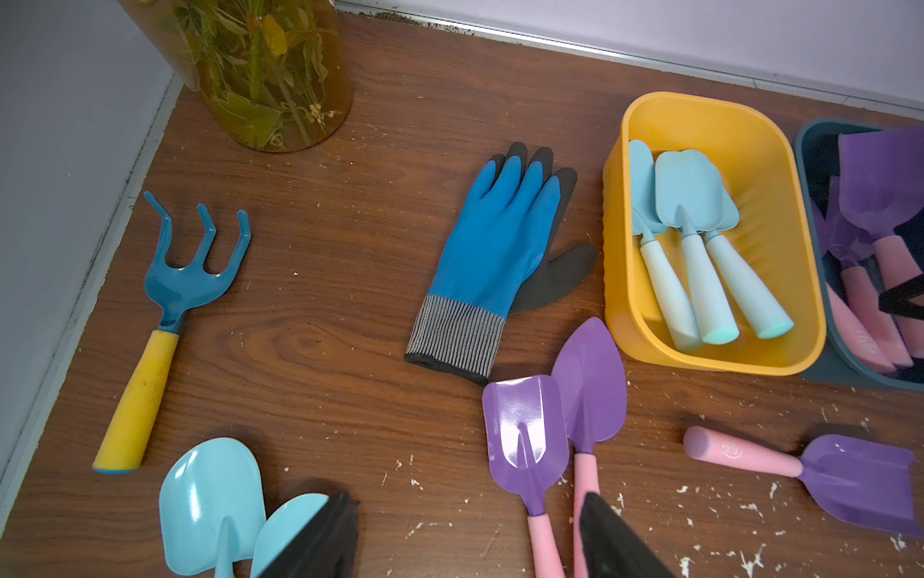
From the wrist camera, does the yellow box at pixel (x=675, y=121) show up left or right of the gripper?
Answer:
right
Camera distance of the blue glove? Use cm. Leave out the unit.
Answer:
31.4
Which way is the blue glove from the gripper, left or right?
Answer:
right
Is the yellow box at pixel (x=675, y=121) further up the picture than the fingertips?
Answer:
yes
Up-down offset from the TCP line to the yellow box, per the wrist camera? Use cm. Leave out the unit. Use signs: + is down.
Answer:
-10.0
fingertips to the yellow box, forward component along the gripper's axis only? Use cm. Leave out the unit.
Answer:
31.8
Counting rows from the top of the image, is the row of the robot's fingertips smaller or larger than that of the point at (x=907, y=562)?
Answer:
smaller
